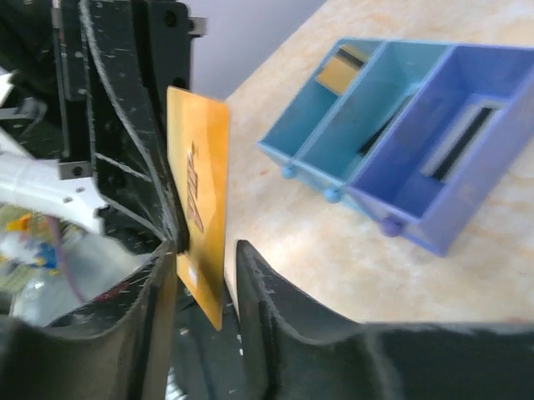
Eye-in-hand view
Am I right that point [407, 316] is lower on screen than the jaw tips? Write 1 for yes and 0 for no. 1
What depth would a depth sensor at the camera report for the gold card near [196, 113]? About 13.5 cm
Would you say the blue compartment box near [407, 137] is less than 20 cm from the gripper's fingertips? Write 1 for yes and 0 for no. 0
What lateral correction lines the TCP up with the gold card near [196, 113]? 0.3 cm to the left
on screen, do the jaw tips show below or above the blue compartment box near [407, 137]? Below
